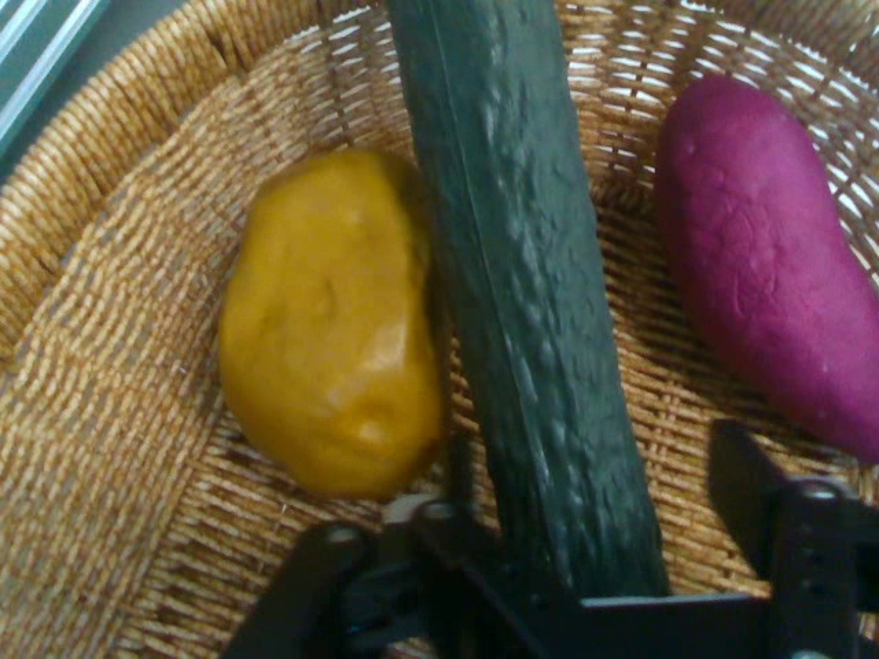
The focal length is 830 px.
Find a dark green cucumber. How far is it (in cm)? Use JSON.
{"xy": [530, 301], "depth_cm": 17.6}
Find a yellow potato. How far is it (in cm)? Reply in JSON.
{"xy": [330, 321], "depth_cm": 19.4}
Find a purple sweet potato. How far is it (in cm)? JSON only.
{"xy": [768, 260], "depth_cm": 20.8}
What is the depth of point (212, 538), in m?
0.227
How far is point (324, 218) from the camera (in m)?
0.204
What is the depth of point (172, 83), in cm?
20.6
